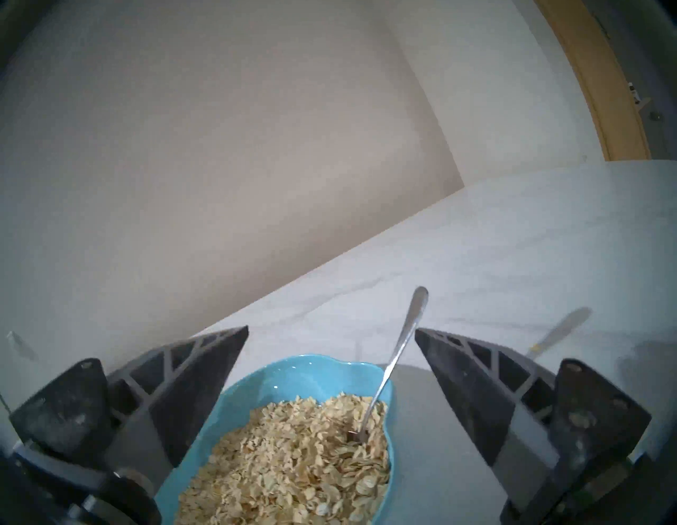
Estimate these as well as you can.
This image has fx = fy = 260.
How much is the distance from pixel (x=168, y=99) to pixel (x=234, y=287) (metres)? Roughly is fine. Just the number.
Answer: 0.73
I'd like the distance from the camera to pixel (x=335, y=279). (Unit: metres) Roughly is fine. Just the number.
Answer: 0.65
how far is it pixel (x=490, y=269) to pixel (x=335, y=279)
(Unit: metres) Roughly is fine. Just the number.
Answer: 0.38
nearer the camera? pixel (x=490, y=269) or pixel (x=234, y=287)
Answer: pixel (x=490, y=269)
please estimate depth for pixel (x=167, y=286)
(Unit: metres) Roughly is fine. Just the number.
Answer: 0.91
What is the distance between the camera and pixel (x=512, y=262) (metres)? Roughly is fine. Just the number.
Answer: 0.33
